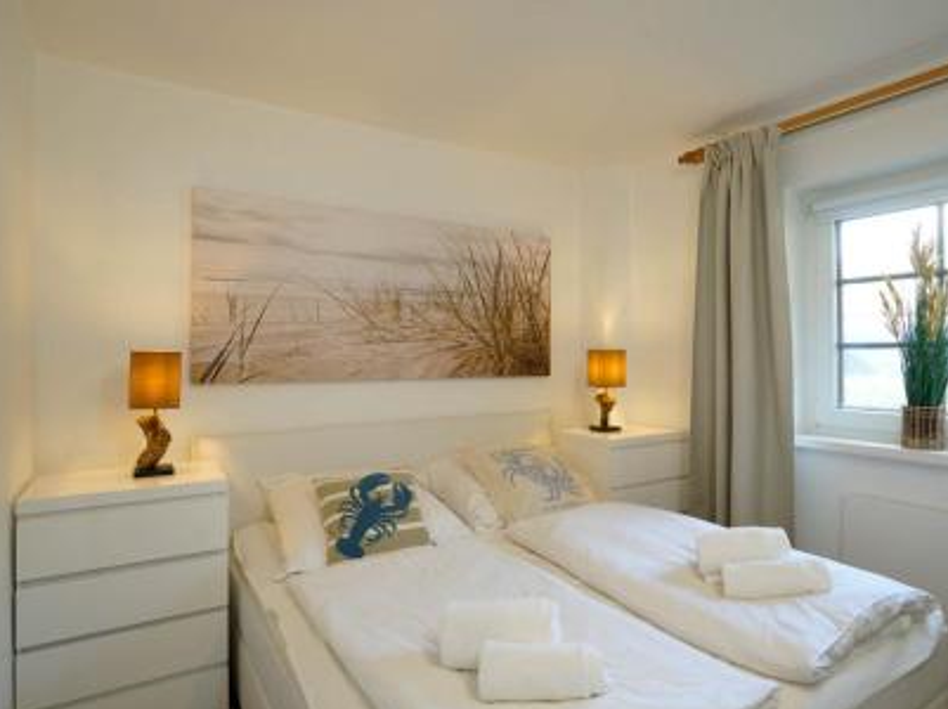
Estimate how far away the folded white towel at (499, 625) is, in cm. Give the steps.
Edge pixels: (437, 638), (560, 628)
Real span ≈ 26.6 cm
Span in pixels = √((560 − 437)² + (638 − 628)²) = 123 px
Focal length ≈ 570 px
Distance from the camera = focal length × real span / span in pixels = 570 × 26.6 / 123 = 123.3 cm
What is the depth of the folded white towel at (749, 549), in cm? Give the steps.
Edge pixels: (696, 561), (787, 533)
Real span ≈ 26.8 cm
Span in pixels = √((787 − 696)² + (561 − 533)²) = 95 px
Distance from the camera = focal length × real span / span in pixels = 570 × 26.8 / 95 = 160.8 cm
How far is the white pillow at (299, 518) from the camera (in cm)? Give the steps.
Edge pixels: (286, 476), (305, 571)
Real span ≈ 32.7 cm
Span in pixels = √((305 − 286)² + (571 − 476)²) = 97 px
Distance from the camera = focal length × real span / span in pixels = 570 × 32.7 / 97 = 192.2 cm
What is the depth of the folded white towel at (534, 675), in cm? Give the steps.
Edge pixels: (476, 671), (607, 671)
Real span ≈ 24.9 cm
Span in pixels = 607 − 476 = 131 px
Distance from the camera = focal length × real span / span in pixels = 570 × 24.9 / 131 = 108.3 cm
